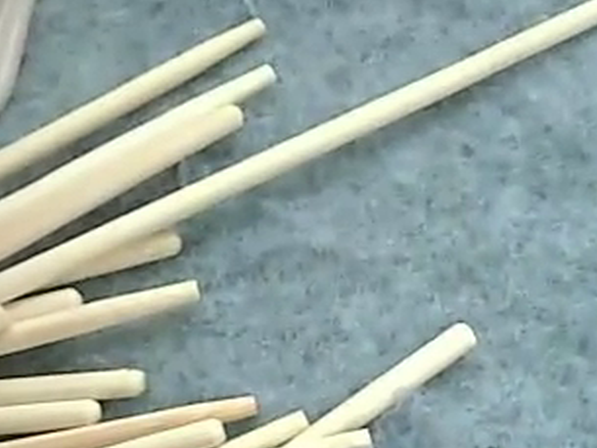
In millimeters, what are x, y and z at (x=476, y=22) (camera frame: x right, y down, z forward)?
(41, -46, 206)

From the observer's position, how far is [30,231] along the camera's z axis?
0.18m

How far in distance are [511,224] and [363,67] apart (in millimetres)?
51

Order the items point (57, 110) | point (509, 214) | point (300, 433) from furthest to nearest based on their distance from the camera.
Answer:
1. point (57, 110)
2. point (509, 214)
3. point (300, 433)

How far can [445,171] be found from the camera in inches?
7.40

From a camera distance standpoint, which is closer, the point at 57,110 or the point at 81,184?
the point at 81,184

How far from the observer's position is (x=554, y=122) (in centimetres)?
19.1

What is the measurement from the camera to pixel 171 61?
0.664 feet

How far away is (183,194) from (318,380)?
46 millimetres

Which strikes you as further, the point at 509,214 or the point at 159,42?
the point at 159,42

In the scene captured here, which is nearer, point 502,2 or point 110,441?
point 110,441

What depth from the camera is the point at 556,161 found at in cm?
18.6

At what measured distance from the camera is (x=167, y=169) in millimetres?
190

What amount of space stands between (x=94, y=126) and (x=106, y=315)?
0.05 metres

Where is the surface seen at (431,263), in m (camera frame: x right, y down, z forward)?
(0.027, 0.008, 0.178)

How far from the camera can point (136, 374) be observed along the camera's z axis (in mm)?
169

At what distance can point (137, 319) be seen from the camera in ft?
0.58

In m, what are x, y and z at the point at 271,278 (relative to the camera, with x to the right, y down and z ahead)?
(-0.006, 0.011, 0.180)

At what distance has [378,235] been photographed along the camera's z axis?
18.2cm

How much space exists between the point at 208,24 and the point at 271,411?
96 millimetres

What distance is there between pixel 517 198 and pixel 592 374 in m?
0.04

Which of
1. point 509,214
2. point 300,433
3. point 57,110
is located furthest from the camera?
point 57,110
